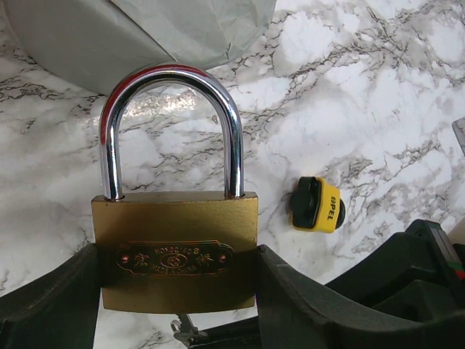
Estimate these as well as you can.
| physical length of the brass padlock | 9.9 cm. |
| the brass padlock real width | 5.5 cm. |
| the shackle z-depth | 12.4 cm. |
